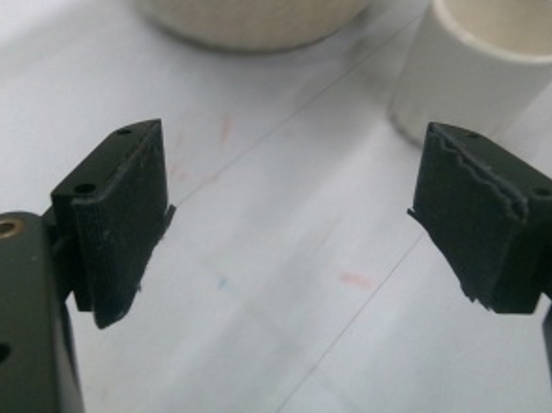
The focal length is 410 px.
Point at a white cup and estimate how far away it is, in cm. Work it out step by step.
Pixel: (487, 57)
Edges: (414, 35), (539, 93)
Size in pixels = sqrt((539 - 414)**2 + (93 - 35)**2) = 138 px
Physical size ~ 5.8 cm
Distance = focal length * physical size / size in pixels = 410 * 5.8 / 138 = 17.2 cm
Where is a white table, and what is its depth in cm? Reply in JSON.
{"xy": [8, 76], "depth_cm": 23.1}
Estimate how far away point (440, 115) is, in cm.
19.5
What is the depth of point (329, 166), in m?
0.212
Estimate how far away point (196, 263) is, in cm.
18.0
